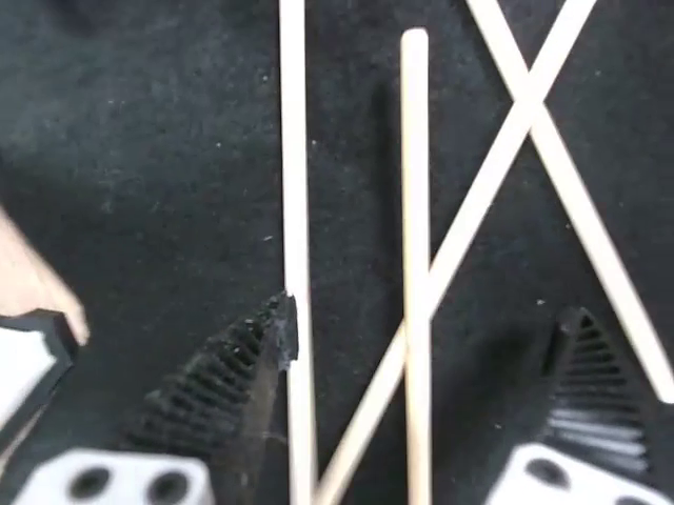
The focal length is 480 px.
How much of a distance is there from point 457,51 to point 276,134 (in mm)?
50

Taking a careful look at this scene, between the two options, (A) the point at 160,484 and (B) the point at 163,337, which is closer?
(A) the point at 160,484

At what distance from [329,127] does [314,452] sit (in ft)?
0.31

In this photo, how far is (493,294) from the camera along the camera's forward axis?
133 mm

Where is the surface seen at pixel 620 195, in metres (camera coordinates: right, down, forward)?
(0.077, -0.013, 0.128)

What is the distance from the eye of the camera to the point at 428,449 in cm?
13.9

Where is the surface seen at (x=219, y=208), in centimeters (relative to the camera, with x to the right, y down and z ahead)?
(-3.0, -1.0, 12.8)

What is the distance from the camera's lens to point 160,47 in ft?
0.39

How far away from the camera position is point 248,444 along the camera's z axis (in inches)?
3.62

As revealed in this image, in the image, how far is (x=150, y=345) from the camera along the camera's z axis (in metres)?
0.14

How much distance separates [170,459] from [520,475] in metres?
0.06

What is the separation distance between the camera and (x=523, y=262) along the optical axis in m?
0.13

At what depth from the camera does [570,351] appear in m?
0.10

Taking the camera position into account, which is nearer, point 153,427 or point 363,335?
point 153,427

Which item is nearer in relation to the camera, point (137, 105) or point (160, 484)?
point (160, 484)

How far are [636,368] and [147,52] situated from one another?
0.16 m

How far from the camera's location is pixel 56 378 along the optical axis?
12.6 centimetres

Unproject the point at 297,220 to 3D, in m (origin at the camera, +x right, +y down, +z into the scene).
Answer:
(-0.009, -0.007, 0.128)

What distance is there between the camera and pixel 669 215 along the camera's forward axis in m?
0.13

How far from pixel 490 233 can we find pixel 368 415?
63mm
